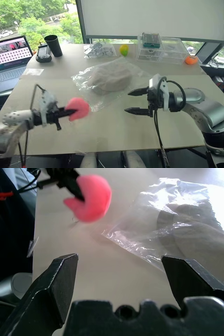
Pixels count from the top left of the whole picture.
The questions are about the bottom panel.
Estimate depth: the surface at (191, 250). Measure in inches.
9 in from the camera.
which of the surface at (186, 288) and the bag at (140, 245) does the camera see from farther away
The bag at (140, 245) is further away.
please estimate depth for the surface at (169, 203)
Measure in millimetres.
305 mm or so.
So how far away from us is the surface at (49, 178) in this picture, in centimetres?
I'd estimate 25 cm.
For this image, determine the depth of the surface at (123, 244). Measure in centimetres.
Depth: 27 cm.
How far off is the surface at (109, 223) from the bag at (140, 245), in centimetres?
I'd say 9 cm.
